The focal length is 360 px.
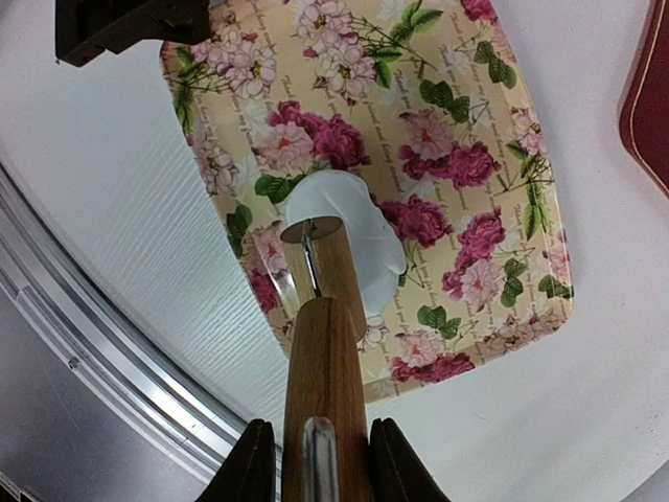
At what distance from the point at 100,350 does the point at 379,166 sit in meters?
0.268

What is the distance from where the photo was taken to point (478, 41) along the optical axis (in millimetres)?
196

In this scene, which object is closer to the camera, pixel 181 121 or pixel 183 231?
pixel 181 121

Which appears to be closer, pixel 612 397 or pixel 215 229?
pixel 215 229

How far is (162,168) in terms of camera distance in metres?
0.230

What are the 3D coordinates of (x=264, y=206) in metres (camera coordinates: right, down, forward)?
(-0.040, -0.029, 0.230)

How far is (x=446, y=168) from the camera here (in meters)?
0.218

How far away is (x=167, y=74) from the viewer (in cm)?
20.7

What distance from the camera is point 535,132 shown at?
20.7cm

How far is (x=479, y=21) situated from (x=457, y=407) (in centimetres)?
29.4

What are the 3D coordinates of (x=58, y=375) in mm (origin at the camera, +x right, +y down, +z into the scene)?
(-262, 121, 270)

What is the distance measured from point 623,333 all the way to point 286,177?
0.323 meters

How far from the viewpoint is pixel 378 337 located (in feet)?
0.822

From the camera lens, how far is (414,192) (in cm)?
22.3

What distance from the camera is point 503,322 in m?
0.246

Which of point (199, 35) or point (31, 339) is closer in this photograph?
point (199, 35)

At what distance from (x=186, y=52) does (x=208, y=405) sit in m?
0.270
